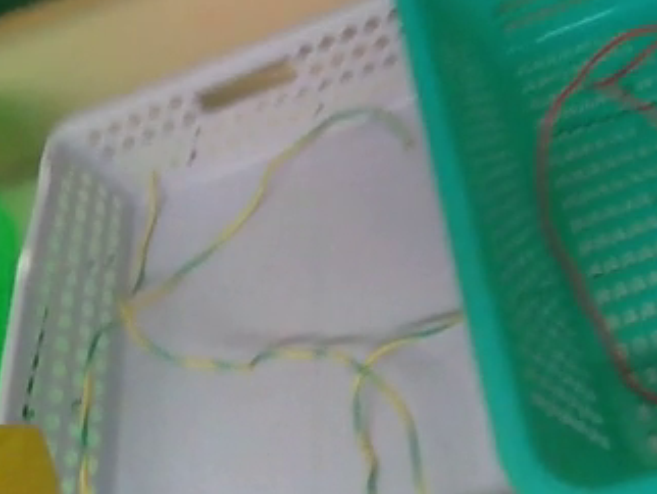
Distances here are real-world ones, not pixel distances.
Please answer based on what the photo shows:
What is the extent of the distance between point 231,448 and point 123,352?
10.5cm

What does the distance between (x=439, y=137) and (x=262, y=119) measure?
19.7 centimetres

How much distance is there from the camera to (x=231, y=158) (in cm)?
54.6

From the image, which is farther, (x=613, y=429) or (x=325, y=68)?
(x=325, y=68)

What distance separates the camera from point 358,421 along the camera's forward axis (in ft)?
1.36

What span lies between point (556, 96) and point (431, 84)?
0.419 feet

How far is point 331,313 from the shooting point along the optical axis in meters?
0.46

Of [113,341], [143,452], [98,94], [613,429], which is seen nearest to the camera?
[613,429]

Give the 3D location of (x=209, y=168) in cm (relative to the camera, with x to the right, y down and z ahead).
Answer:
(-7.9, -5.4, 55.2)

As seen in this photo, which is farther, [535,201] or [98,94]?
[98,94]

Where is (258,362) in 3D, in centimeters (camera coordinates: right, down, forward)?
(-3.8, 6.3, 46.5)

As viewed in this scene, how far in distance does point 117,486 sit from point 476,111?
0.911 ft

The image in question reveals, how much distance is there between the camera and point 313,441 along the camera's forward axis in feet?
1.39

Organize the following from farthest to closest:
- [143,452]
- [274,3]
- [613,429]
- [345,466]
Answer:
[274,3] > [143,452] > [345,466] > [613,429]

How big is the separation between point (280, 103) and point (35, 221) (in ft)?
0.52

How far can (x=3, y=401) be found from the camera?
42.0 centimetres

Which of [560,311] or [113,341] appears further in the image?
[113,341]

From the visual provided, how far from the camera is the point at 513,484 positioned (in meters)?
0.27

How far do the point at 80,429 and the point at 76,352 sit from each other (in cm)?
4.4

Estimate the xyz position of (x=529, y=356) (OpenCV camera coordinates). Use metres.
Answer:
(0.077, 0.042, 0.308)

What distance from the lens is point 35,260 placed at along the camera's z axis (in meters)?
0.47

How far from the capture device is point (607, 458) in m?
0.34

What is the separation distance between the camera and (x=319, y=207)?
1.650ft
